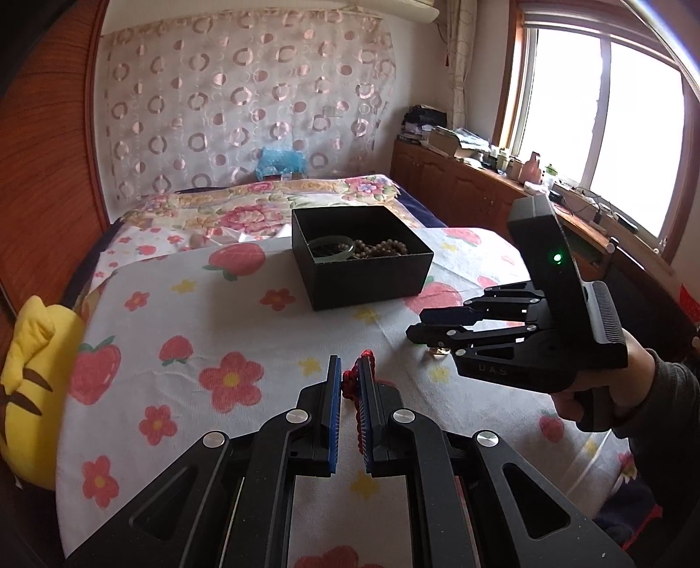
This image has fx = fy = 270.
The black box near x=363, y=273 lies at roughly 252 millimeters from the camera.
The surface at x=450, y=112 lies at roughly 1690 millimeters from the camera.
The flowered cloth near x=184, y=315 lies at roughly 238 millimeters from the camera.
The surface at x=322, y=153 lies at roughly 1912 millimeters from the camera.
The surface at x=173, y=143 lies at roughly 1392 millimeters from the camera.
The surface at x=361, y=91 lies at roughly 1636 millimeters from the camera.
